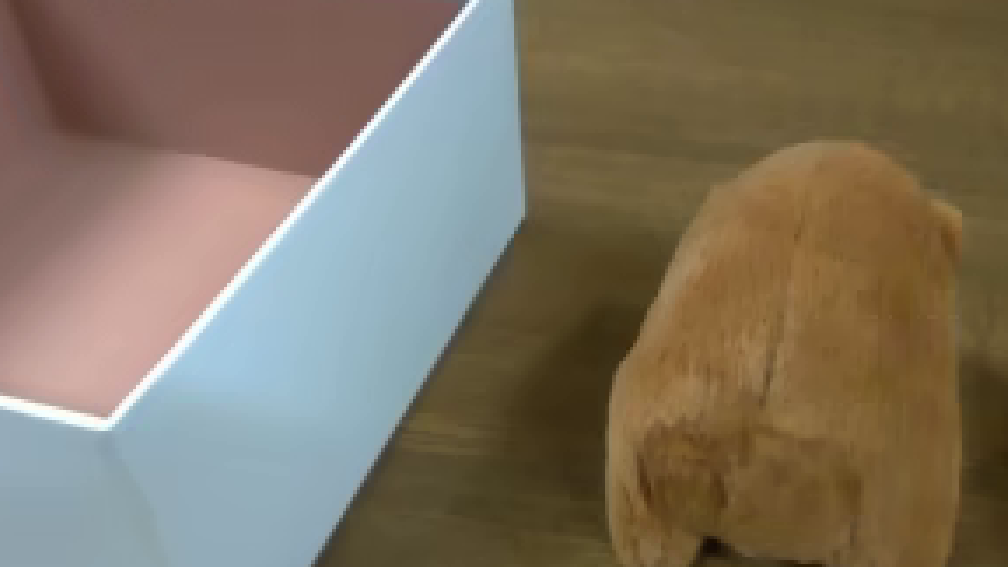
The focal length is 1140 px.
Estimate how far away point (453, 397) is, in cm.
32.4
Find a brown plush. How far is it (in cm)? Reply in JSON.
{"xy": [785, 390], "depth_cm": 23.0}
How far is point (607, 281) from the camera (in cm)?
36.3
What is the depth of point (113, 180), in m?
0.397
